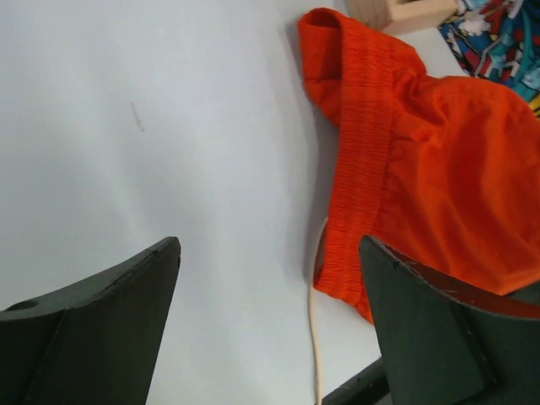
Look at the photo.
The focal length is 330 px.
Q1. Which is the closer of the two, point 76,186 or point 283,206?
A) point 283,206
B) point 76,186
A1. B

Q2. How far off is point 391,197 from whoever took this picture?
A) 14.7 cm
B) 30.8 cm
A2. B

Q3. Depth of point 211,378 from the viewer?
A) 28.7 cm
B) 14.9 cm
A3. A

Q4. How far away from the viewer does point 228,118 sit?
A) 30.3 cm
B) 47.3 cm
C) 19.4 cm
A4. A

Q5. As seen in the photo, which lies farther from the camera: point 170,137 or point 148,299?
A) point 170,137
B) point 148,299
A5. A

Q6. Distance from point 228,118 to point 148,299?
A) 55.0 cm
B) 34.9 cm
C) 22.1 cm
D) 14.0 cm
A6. C

